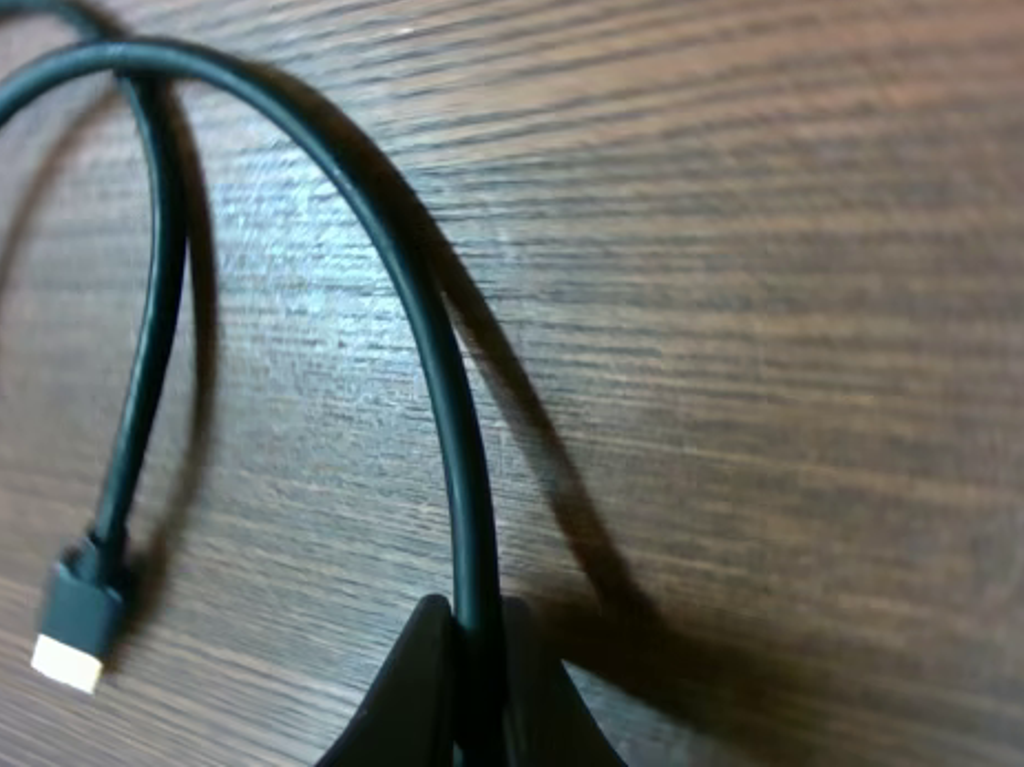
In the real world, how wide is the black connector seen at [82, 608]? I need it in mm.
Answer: 15mm
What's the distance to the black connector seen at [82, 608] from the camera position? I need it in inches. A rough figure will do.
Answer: 5in
